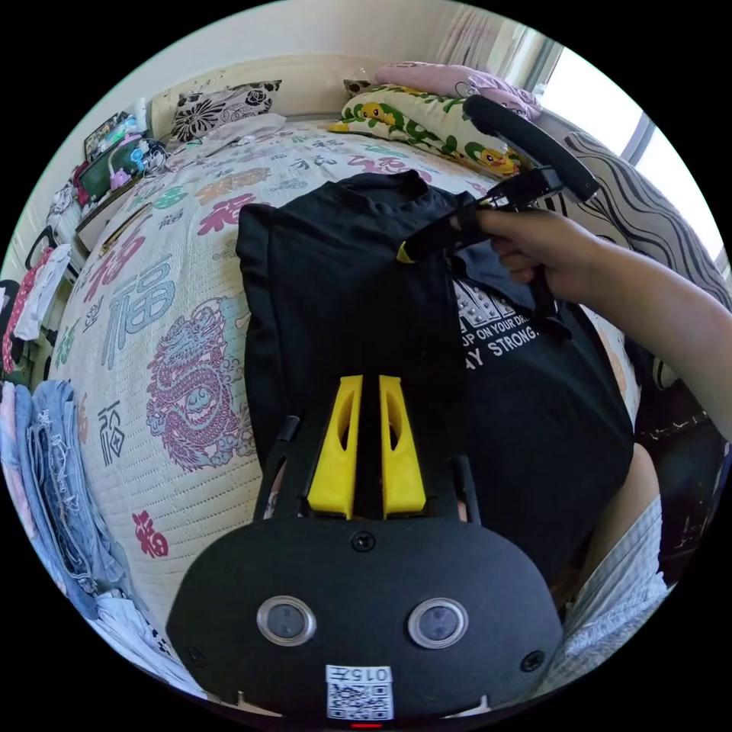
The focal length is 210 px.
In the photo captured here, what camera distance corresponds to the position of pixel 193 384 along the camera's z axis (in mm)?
165

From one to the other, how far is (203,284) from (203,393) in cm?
14.2

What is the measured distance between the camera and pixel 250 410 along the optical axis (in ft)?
0.532

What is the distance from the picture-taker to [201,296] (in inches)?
7.78

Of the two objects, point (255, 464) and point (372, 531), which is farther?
point (255, 464)

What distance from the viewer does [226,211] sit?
0.260 meters

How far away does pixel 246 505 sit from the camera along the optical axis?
0.465 ft

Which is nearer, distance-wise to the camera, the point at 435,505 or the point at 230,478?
the point at 435,505

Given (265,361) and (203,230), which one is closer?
(265,361)

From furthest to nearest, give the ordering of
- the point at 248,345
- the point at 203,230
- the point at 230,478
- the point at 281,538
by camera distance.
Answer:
the point at 203,230
the point at 248,345
the point at 230,478
the point at 281,538

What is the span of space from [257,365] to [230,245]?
0.661 feet

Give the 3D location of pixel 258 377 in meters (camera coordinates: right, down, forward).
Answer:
(-0.097, 0.003, 0.174)

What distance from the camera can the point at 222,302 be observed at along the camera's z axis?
19.9cm

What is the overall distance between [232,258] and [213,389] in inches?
6.99

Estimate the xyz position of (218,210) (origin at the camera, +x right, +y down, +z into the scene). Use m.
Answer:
(-0.273, -0.298, 0.262)

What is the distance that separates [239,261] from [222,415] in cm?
19.3

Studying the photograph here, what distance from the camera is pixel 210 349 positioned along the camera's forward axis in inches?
7.06

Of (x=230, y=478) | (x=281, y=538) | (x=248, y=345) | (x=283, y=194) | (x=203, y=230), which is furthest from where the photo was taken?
(x=283, y=194)

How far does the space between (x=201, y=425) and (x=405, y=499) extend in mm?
187

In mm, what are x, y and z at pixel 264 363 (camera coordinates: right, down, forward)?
(-92, -10, 179)

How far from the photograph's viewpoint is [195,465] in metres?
0.143

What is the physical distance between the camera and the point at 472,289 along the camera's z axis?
0.789ft

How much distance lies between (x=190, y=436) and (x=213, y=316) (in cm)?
12.7
